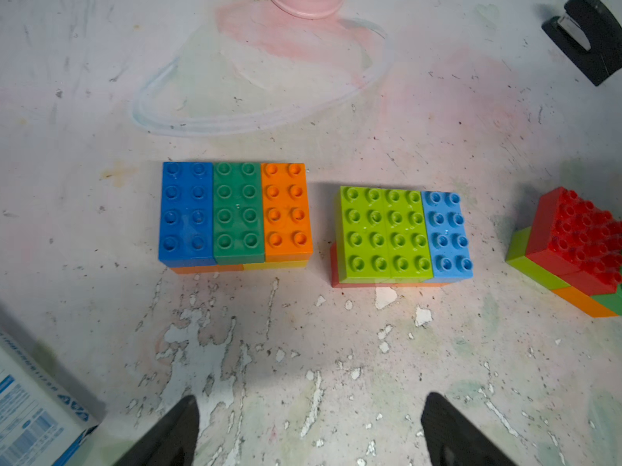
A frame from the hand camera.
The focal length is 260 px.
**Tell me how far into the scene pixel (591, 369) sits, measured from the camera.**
0.220m

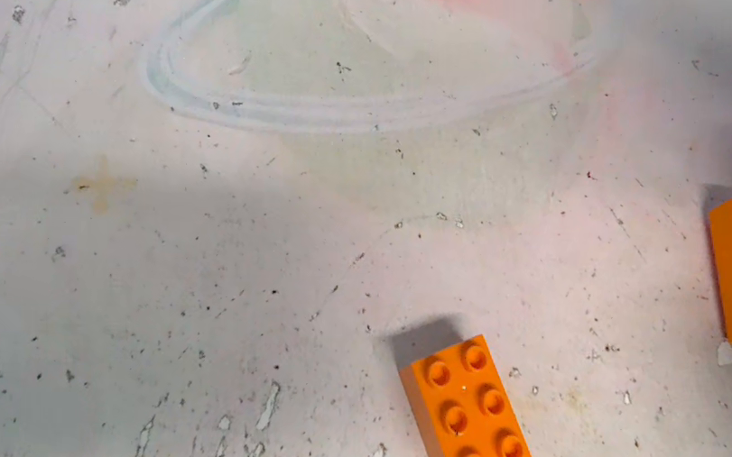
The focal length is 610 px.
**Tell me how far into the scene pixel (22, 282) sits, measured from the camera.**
0.238m

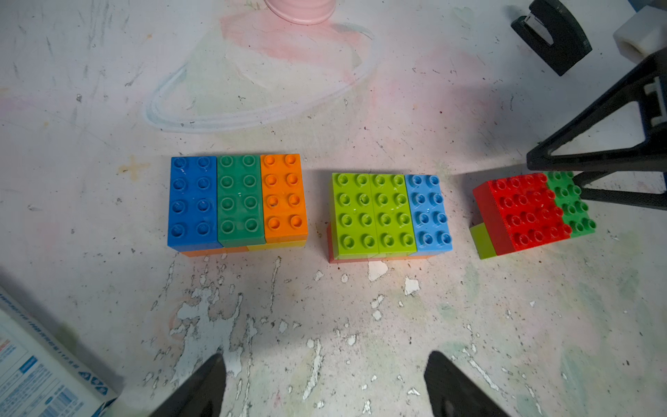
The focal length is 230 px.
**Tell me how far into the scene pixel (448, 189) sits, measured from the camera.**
0.250m

